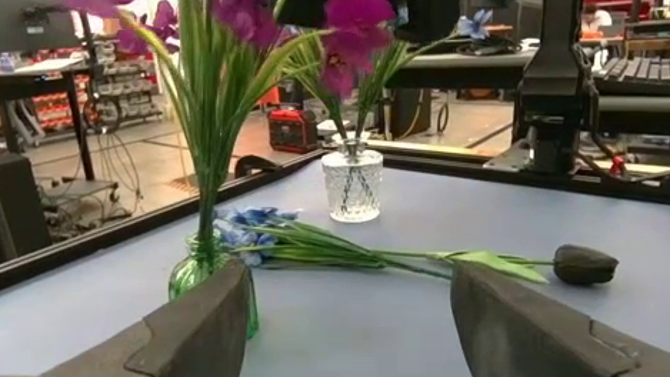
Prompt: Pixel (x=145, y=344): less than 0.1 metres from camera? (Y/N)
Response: Y

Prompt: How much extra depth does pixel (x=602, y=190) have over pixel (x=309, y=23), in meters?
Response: 0.304 metres

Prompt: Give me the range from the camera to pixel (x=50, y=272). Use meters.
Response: 0.468 metres

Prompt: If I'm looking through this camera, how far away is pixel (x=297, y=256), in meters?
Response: 0.456 metres

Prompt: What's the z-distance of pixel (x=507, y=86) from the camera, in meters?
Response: 0.977 metres

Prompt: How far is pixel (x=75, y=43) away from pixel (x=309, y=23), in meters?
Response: 3.503 metres

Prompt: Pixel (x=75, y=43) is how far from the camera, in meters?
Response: 3.147 metres

